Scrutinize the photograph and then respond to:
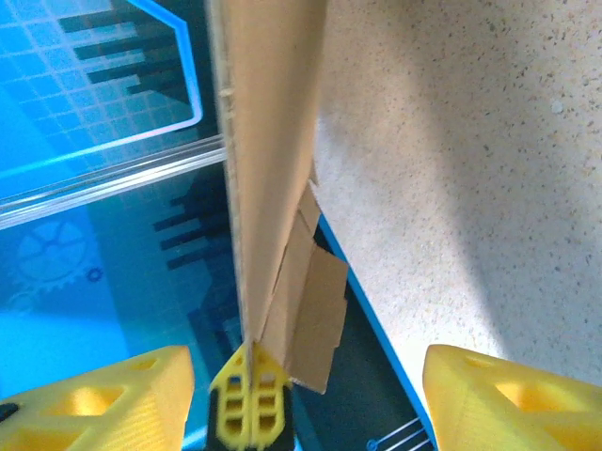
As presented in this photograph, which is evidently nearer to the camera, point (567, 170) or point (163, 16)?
point (567, 170)

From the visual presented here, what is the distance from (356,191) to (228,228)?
12.31 inches

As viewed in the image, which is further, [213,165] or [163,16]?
[213,165]

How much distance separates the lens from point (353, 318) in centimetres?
70.0

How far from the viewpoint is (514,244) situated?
297 millimetres

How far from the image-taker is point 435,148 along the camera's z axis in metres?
0.345

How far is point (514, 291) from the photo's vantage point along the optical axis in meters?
0.316

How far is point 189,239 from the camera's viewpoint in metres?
0.720

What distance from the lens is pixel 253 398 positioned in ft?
0.732

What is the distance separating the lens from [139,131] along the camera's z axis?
2.217 feet

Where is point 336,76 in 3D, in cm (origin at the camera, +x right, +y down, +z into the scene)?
(4.3, -19.4, 46.6)

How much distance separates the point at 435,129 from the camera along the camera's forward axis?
336mm

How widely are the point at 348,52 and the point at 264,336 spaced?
33.0 cm

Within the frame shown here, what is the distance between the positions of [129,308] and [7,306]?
202mm

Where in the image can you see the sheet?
(268, 141)

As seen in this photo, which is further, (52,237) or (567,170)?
(52,237)

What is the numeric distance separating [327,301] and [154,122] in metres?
0.488

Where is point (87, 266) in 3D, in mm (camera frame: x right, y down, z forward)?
(-397, 68, 674)
